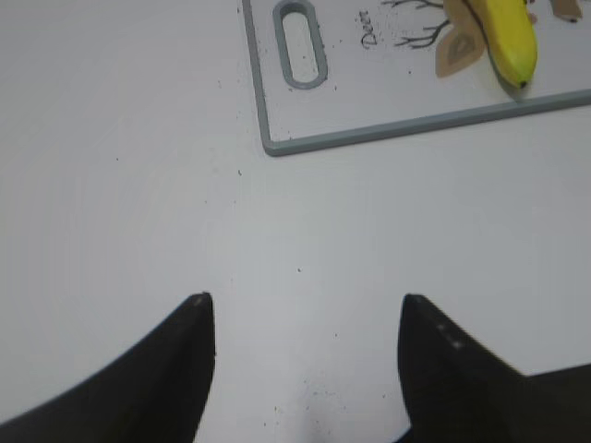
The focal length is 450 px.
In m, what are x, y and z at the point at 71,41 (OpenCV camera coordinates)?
(-0.224, -0.164, 0.452)

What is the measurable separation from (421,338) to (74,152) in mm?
376

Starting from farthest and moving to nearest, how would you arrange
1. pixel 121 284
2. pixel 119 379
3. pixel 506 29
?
pixel 506 29, pixel 121 284, pixel 119 379

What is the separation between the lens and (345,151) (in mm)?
380

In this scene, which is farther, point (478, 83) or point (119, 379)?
point (478, 83)

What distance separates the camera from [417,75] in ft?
1.308

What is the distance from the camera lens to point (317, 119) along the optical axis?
386 mm

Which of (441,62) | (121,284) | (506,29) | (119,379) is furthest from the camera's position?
(441,62)

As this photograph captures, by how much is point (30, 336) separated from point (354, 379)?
0.232m

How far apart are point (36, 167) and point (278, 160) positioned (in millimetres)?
208

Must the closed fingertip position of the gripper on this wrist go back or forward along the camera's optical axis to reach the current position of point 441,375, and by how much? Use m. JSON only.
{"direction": "back", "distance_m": 0.029}

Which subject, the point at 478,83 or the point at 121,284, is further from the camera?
the point at 478,83

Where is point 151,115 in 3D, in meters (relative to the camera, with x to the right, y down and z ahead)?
(-0.131, -0.082, 0.407)

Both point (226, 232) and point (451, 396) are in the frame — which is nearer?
point (451, 396)

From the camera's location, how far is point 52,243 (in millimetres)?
360

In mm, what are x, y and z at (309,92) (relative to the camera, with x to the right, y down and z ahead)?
(10, -101, 399)

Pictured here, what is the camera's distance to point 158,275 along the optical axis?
0.343 m

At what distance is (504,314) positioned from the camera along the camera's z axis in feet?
1.031

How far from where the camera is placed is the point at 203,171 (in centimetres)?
38.0

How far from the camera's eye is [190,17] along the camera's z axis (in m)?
0.455

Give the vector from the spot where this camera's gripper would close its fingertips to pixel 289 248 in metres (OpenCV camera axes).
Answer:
(-0.009, -0.001, 0.225)

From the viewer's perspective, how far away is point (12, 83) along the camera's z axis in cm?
43.4

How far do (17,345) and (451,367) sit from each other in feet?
1.116

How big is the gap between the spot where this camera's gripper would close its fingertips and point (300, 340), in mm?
205

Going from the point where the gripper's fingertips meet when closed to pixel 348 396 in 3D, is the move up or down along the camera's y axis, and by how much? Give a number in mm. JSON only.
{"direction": "down", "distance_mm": 91}

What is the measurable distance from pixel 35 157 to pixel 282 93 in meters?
0.221

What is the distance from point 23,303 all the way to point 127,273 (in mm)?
78
